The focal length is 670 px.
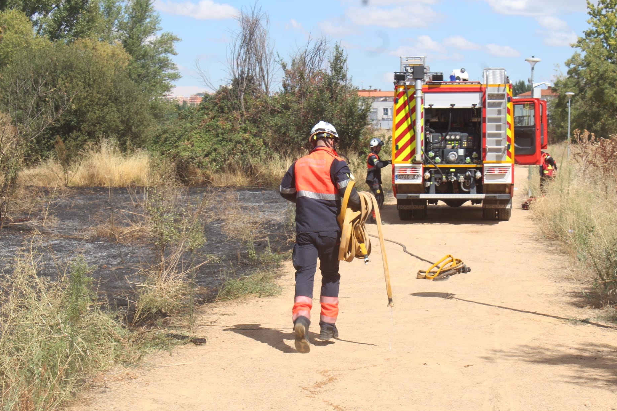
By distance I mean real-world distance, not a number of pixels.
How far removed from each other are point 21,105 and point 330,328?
14.1m

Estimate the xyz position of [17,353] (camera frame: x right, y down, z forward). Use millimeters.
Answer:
(-1775, 903, 4068)

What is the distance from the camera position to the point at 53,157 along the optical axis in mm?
19853

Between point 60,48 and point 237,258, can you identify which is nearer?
point 237,258

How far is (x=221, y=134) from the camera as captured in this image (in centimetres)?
2139

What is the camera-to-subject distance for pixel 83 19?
41221 mm

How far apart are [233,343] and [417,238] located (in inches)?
244

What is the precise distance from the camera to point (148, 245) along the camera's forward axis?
9882 mm

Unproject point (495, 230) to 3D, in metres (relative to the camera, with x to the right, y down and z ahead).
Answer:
(3.42, 0.45, 12.19)

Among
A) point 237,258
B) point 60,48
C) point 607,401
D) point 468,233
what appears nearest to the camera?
point 607,401

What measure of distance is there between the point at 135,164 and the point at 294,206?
7614 mm

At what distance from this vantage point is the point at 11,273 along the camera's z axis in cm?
783

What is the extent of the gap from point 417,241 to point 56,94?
42.8 feet

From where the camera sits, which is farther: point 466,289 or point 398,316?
point 466,289

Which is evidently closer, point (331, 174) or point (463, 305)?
point (331, 174)

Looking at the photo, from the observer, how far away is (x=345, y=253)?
5505mm

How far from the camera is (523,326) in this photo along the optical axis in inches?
234

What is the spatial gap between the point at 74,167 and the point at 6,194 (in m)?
8.28

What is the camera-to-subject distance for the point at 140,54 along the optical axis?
188 ft

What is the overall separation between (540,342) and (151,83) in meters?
55.2

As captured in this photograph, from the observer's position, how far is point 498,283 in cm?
781

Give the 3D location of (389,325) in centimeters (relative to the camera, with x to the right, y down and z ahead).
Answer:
(74, 110, 610)

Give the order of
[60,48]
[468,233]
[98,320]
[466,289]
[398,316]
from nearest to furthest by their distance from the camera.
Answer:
1. [98,320]
2. [398,316]
3. [466,289]
4. [468,233]
5. [60,48]
